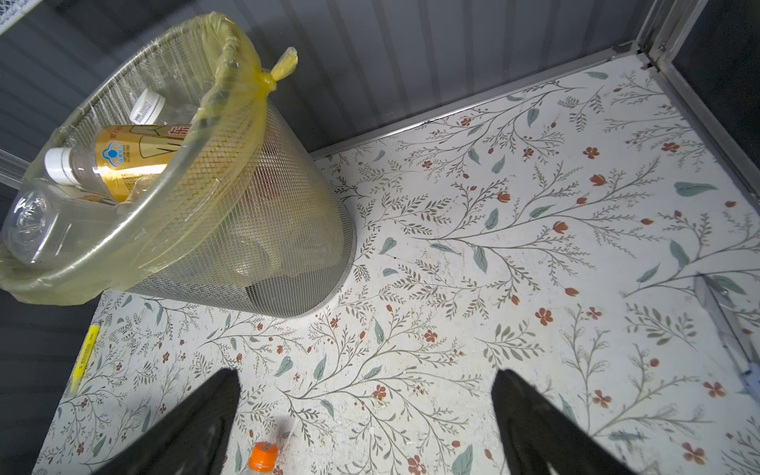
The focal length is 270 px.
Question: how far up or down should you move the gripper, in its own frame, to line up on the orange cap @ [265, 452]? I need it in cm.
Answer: Down by 26.8 centimetres

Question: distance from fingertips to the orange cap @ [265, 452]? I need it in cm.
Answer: 31.5 centimetres

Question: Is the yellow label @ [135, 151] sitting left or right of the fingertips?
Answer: Left

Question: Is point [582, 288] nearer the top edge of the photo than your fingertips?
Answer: Yes

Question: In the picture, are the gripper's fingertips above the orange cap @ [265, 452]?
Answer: Yes

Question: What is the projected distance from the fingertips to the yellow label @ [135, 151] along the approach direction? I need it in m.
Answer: 0.157 metres

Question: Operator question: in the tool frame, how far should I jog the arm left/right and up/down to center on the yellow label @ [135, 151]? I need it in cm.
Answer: Left by 19.1 centimetres, up by 4.7 centimetres

